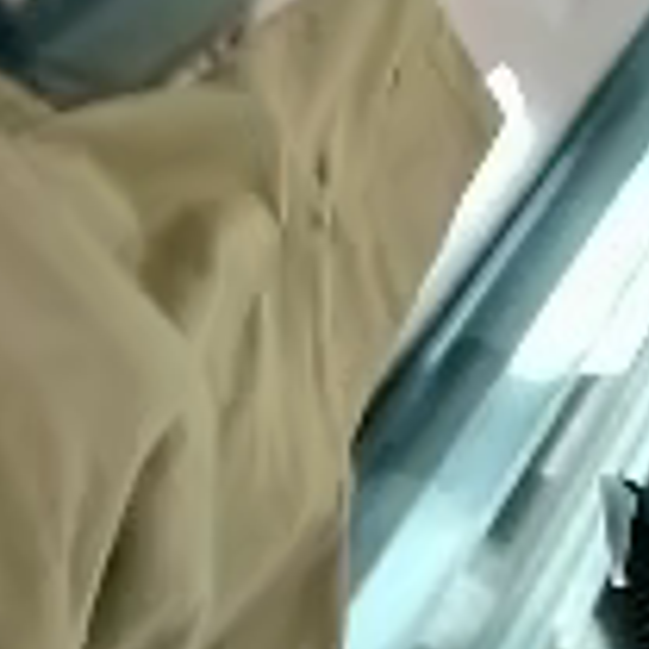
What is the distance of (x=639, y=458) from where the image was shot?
67.3 cm

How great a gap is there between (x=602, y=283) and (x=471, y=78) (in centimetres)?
14.2

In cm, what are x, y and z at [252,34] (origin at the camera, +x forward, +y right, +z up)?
(45.6, -2.2, 8.9)

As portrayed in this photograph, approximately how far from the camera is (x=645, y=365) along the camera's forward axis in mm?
703

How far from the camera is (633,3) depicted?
69.1cm

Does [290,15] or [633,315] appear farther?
[633,315]

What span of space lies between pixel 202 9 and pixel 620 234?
29.4 cm

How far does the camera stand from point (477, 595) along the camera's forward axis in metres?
0.592

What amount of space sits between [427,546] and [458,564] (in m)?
0.023

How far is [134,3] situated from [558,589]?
1.064 feet

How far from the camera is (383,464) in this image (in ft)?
1.840

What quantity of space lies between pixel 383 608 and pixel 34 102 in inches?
9.47

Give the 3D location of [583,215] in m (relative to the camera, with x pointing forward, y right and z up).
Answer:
(0.665, 0.114, 0.048)

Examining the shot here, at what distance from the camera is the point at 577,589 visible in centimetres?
63.0

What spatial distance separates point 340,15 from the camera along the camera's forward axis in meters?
0.484

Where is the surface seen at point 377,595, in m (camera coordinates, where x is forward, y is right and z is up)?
(0.535, 0.019, -0.097)

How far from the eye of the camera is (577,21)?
648 mm

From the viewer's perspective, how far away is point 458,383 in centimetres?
59.3

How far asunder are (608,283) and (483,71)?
13.3 cm
